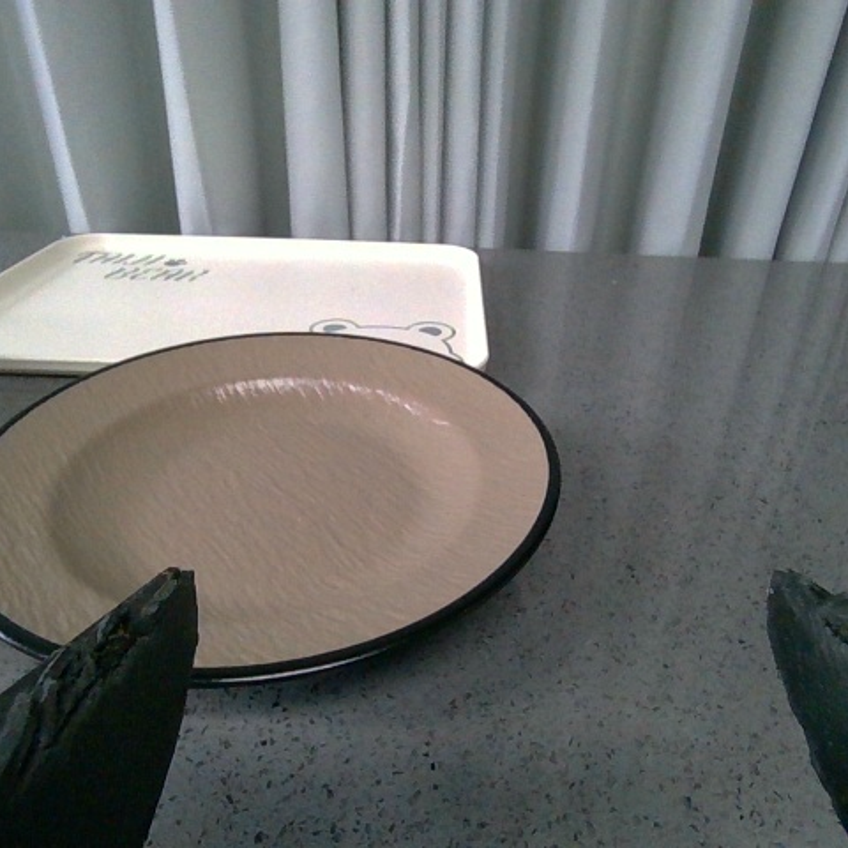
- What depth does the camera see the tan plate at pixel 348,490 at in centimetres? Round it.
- 30 cm
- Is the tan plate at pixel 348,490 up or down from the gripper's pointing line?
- down
